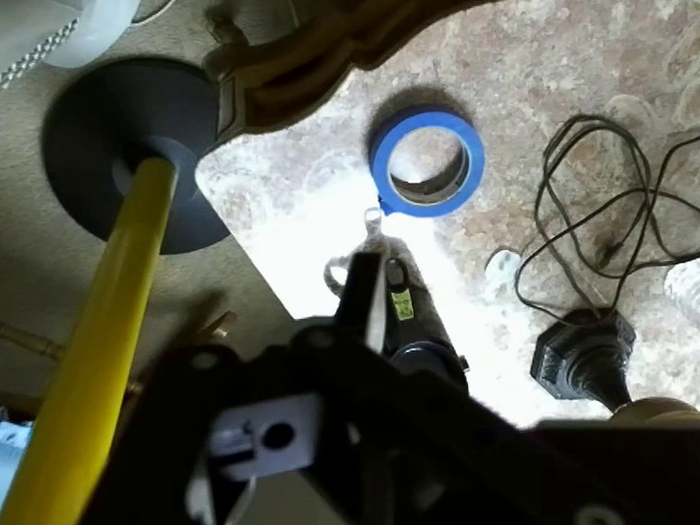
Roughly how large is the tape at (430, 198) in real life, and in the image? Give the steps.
True size ~ 10.8 cm
Edge pixels: (369, 161), (484, 161)
Size in the image = 484 - 369 = 115 px
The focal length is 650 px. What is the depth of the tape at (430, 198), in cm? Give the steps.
Distance = focal length * true size / size in the image = 650 * 10.8 / 115 = 61.0 cm
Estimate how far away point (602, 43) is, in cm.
61.7
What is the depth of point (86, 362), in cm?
64.5
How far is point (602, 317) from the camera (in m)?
0.74
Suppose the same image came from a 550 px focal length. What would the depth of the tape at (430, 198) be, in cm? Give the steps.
Distance = focal length * true size / size in the image = 550 * 10.8 / 115 = 51.7 cm
